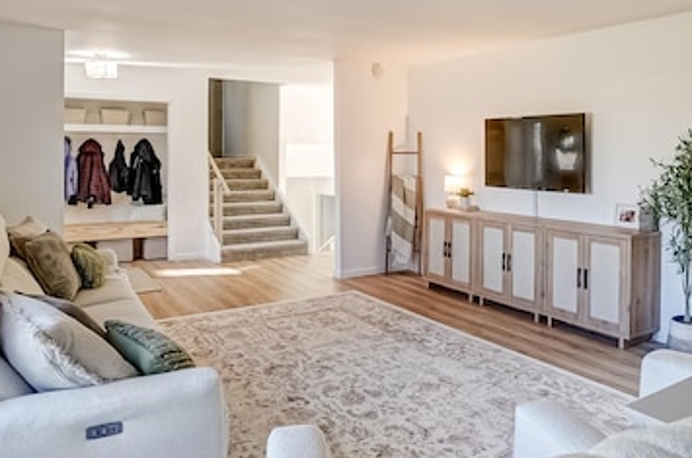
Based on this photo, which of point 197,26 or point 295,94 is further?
point 295,94

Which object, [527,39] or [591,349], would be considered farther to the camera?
[527,39]

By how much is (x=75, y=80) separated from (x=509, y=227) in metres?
5.40

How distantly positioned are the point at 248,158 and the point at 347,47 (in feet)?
14.6

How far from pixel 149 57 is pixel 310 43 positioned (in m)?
2.08

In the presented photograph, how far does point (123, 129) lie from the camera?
787cm

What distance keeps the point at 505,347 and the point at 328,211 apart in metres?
5.81

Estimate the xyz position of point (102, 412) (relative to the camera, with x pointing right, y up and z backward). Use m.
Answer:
(-0.74, -0.55, -1.90)

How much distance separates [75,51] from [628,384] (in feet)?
18.7

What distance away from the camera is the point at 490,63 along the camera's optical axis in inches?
216

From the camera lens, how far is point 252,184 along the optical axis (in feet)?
29.2

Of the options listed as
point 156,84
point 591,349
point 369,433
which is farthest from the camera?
point 156,84

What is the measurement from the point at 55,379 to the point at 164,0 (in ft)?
8.87

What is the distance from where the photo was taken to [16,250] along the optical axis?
374cm

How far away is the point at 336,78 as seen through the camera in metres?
6.21

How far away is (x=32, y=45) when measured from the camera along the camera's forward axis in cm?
481

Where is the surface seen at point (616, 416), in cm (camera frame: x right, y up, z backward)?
(143, -97, -309)

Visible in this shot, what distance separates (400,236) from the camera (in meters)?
6.63

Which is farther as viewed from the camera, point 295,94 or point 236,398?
point 295,94

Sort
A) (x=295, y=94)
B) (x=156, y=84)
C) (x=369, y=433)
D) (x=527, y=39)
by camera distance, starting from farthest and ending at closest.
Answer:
(x=295, y=94), (x=156, y=84), (x=527, y=39), (x=369, y=433)

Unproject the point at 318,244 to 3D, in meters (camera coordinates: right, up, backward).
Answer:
(-0.43, -0.22, -9.70)

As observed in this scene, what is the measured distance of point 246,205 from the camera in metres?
8.33

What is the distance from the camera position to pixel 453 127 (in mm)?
6061
